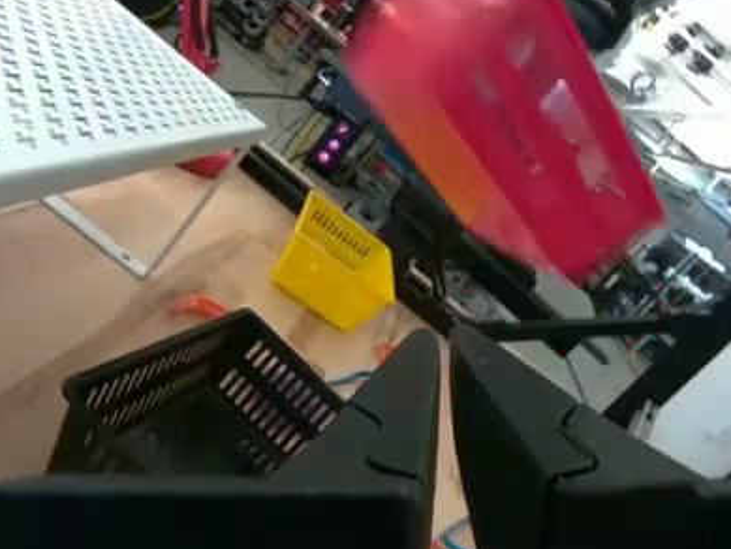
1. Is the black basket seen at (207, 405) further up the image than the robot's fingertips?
No.
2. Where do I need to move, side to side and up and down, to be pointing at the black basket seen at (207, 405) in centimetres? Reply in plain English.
For the TCP to aim directly at the black basket seen at (207, 405), the required in-plane correction is 12.0 centimetres left and 15.9 centimetres down.
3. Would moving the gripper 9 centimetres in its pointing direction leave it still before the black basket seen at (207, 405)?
yes
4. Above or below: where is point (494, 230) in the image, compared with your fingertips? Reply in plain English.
Point (494, 230) appears above the fingertips in the image.
